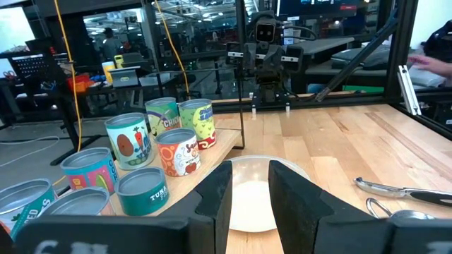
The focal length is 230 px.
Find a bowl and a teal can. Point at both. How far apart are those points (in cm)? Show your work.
Bowl: pixel (251, 212), depth ~ 31.6 cm
Teal can: pixel (140, 188), depth ~ 29.2 cm
Offset in the image plane ~ 15.0 cm
Depth offset = 31.6 - 29.2 = 2.4 cm
Distance = sqrt(offset in the image plane**2 + depth offset**2) = sqrt(15.0**2 + 2.4**2) = 15.2 cm
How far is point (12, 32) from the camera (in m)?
3.223
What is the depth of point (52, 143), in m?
3.042
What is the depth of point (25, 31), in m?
3.239
